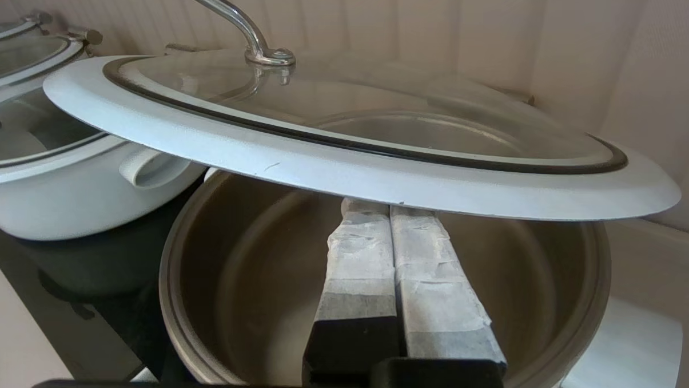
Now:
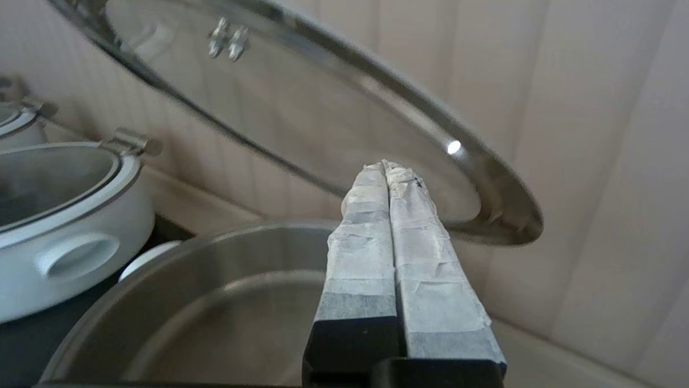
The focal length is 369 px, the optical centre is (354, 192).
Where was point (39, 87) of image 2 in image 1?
[77, 17]
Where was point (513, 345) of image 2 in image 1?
[618, 227]
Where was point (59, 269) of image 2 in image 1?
[143, 178]
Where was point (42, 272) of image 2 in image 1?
[130, 181]
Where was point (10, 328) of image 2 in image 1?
[110, 237]
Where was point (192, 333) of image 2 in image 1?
[281, 230]
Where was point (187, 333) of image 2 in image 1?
[277, 230]
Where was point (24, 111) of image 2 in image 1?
[71, 41]
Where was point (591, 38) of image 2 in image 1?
out of view
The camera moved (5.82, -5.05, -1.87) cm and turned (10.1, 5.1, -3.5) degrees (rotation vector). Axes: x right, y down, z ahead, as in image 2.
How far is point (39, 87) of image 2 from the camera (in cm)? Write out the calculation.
In image 1: (77, 17)
Lens distortion: small
Without the rotation = (77, 17) rotated by (-10.1, -5.1, 3.5) degrees = (54, 65)
Disparity in y = 65 - 87 = -22 px
Pixels from centre = 65 - 192 = -127 px
Depth = (focal length * move down - pixels from centre * move ahead) / disparity = (369 * (-5.05) - (-127) * (-1.87)) / (-22) = (-1863.45 - 237.49) / (-22) = -2100.94 / (-22) = 95.5 cm
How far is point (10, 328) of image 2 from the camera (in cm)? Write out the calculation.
In image 1: (110, 237)
Lens distortion: small
Without the rotation = (110, 237) rotated by (-10.1, -5.1, 3.5) degrees = (45, 293)
Disparity in x = 45 - 10 = 35 px
Pixels from centre = 45 - 354 = -309 px
Depth = (focal length * move right - pixels from centre * move ahead) / disparity = (369 * 5.82 - (-309) * (-1.87)) / 35 = (2147.58 - 577.83) / 35 = 1569.75 / 35 = 44.9 cm
